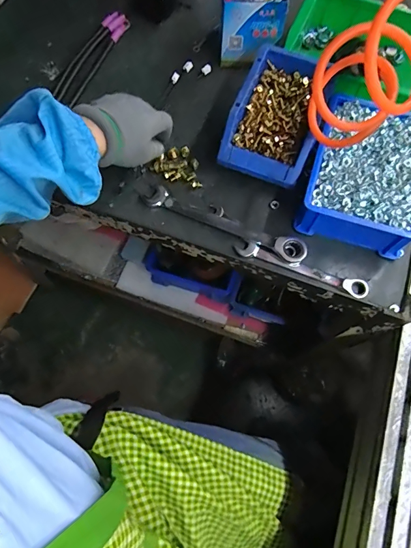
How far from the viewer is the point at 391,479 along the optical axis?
0.401 metres

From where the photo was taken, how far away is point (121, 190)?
20.30 inches

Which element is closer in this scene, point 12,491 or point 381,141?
point 12,491

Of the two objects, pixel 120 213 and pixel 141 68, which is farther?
pixel 141 68

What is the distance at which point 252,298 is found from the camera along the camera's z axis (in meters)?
0.819

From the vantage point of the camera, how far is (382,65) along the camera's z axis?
0.333 m

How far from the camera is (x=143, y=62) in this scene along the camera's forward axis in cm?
63.6

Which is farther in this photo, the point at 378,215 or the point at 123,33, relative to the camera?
the point at 123,33

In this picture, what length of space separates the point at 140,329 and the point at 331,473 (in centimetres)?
71.0

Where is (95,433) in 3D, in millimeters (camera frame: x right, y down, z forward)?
(-126, 183, 422)

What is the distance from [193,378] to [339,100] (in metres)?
0.878

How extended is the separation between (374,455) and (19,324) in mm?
1061

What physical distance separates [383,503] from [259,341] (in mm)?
474

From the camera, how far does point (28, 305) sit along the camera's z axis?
1.134m

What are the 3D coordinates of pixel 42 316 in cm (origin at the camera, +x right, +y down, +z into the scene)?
(-51.3, 13.5, 115.7)

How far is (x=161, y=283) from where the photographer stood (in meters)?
0.893

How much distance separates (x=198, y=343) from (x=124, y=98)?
32.69 inches

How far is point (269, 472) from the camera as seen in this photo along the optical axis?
54.2 cm

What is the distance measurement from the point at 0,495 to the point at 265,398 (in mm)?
1053

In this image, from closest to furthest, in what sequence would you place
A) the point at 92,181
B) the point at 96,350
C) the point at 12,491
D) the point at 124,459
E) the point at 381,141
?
1. the point at 12,491
2. the point at 92,181
3. the point at 124,459
4. the point at 381,141
5. the point at 96,350

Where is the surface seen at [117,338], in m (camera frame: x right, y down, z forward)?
(-0.285, 0.209, 1.193)

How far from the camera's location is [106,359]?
1.152 meters

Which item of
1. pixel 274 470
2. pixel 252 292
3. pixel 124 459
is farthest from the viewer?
pixel 252 292
